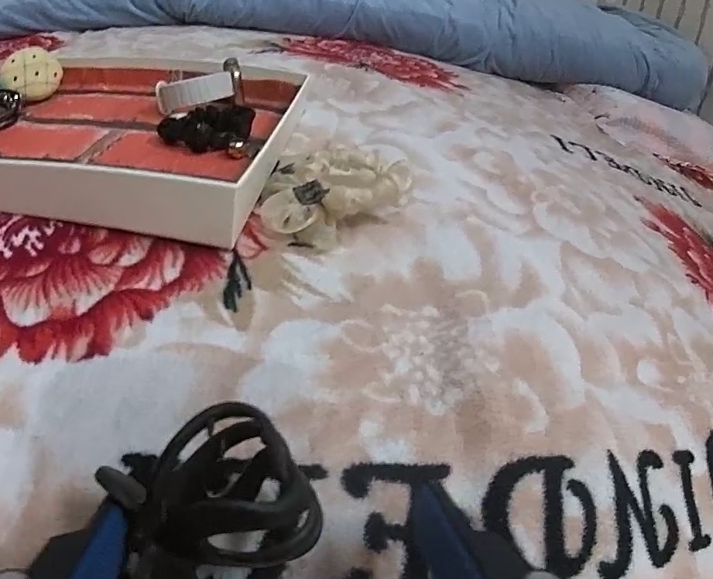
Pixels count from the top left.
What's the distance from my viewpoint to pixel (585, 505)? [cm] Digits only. 14.5
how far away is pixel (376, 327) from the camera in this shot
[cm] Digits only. 20.0
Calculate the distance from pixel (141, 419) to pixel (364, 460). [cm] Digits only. 7.5
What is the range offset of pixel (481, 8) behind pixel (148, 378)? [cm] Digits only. 57.2
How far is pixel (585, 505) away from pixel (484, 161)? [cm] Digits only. 28.9
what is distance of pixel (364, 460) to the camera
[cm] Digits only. 14.9
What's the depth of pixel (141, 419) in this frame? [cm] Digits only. 14.0
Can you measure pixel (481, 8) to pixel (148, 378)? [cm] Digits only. 84.2
